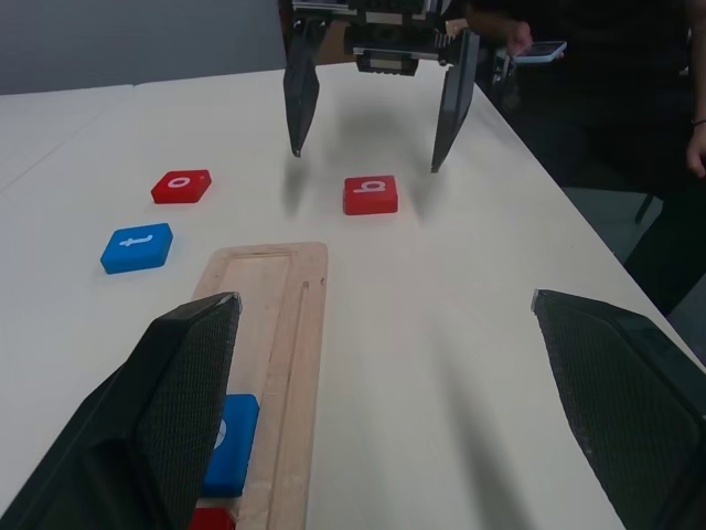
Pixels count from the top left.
straight-line distance the spot at pixel <410, 226> to the spot at pixel <375, 443> (cm) ... 13
the spot at pixel <410, 226> observed depth (cm) ... 24
Euclidean the spot at pixel <340, 442>–the spot at pixel <441, 414> (cm) ... 4
the spot at pixel <375, 443> or the spot at pixel <605, 462> nearer camera ... spot at pixel <605, 462>
the spot at pixel <425, 319> camera distance (cm) ... 18
the spot at pixel <441, 414> distance from viewpoint (cm) ... 15
